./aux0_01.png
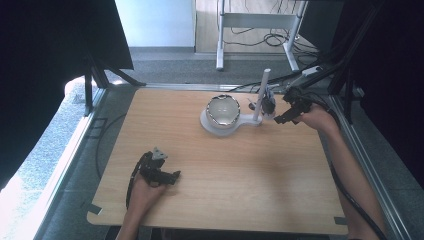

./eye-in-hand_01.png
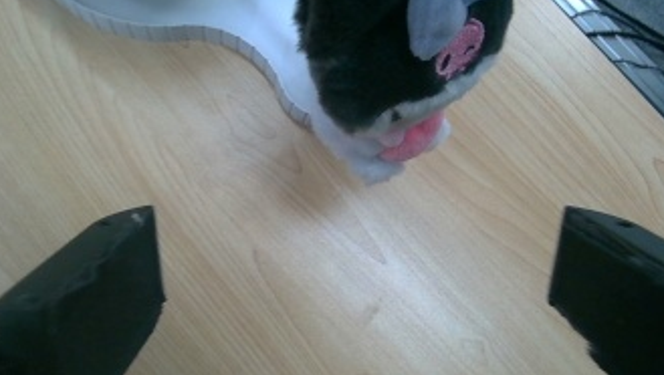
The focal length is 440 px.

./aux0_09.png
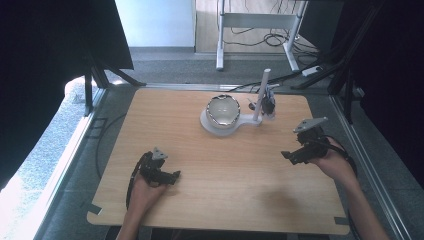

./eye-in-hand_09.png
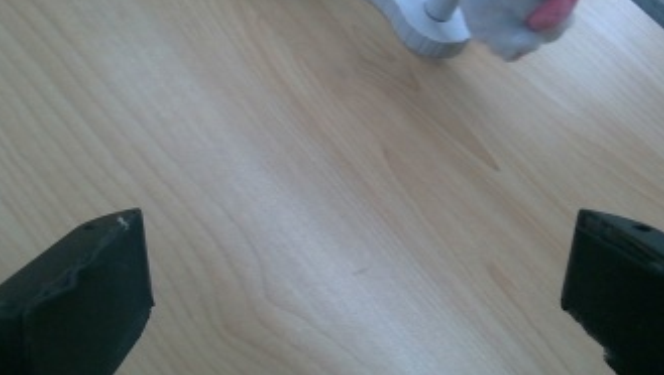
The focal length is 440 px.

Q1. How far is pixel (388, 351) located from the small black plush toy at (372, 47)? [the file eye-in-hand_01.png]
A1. Around 18.1 centimeters

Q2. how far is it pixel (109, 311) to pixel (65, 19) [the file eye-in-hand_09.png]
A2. Around 24.4 centimeters

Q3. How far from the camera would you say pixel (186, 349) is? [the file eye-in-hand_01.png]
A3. Around 22.5 centimeters

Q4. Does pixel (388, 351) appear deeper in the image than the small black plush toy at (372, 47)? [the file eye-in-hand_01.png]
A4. Yes

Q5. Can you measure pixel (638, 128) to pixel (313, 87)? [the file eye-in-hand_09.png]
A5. Around 23.8 centimeters

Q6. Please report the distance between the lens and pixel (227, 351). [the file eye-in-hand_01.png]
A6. Around 22.9 centimeters

